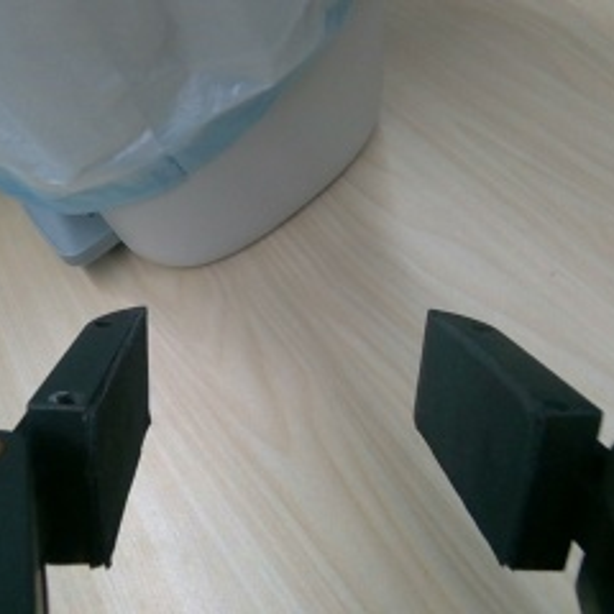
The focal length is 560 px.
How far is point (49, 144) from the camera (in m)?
0.195
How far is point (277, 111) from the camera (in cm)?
24.2
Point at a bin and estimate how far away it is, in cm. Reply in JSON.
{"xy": [251, 167], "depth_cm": 25.8}
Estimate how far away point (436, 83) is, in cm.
33.0
